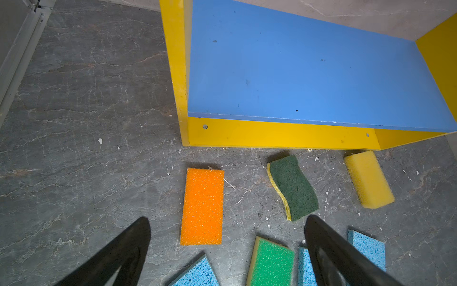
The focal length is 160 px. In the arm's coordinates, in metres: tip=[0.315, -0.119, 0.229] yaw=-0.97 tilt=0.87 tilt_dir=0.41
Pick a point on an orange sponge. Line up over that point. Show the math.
Orange sponge: pixel (203, 196)
Spot straight below the gripper: (203, 213)
Offset right in the picture ~ -0.001 m
Offset up in the picture ~ 0.026 m
Picture right, in the arm's axes = (cos(yaw), sin(yaw)) = (cos(-0.97), sin(-0.97)) = (0.565, -0.825)
Picture up, in the arm's axes = (-sin(yaw), cos(yaw)) = (0.825, 0.565)
Move = offset right * picture right + offset up * picture up = -0.001 * (0.565, -0.825) + 0.026 * (0.825, 0.565) = (0.021, 0.016) m
New position = tip + move = (0.315, -0.119) + (0.021, 0.016) = (0.336, -0.103) m
Distance to move = sqrt(0.021**2 + 0.016**2) = 0.026 m
Lined up to begin with (within 0.02 m)? 0.026 >= 0.02, so no
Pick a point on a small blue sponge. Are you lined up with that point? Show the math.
Small blue sponge: pixel (199, 275)
Spot straight below the gripper: (203, 213)
Offset right in the picture ~ -0.002 m
Offset up in the picture ~ -0.083 m
Picture right, in the arm's axes = (cos(yaw), sin(yaw)) = (cos(-0.97), sin(-0.97)) = (0.565, -0.825)
Picture up, in the arm's axes = (-sin(yaw), cos(yaw)) = (0.825, 0.565)
Move = offset right * picture right + offset up * picture up = -0.002 * (0.565, -0.825) + (-0.083) * (0.825, 0.565) = (-0.070, -0.045) m
New position = tip + move = (0.315, -0.119) + (-0.070, -0.045) = (0.245, -0.164) m
Distance to move = sqrt((-0.070)**2 + (-0.045)**2) = 0.083 m
Lined up (within 0.02 m)? 0.083 >= 0.02, so no
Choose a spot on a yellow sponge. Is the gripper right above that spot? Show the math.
Yellow sponge: pixel (365, 172)
Spot straight below the gripper: (203, 213)
Offset right in the picture ~ 0.361 m
Offset up in the picture ~ 0.076 m
Picture right, in the arm's axes = (cos(yaw), sin(yaw)) = (cos(-0.97), sin(-0.97)) = (0.565, -0.825)
Picture up, in the arm's axes = (-sin(yaw), cos(yaw)) = (0.825, 0.565)
Move = offset right * picture right + offset up * picture up = 0.361 * (0.565, -0.825) + 0.076 * (0.825, 0.565) = (0.267, -0.255) m
New position = tip + move = (0.315, -0.119) + (0.267, -0.255) = (0.582, -0.374) m
Distance to move = sqrt(0.267**2 + (-0.255)**2) = 0.369 m
Lined up (within 0.02 m)? 0.369 >= 0.02, so no
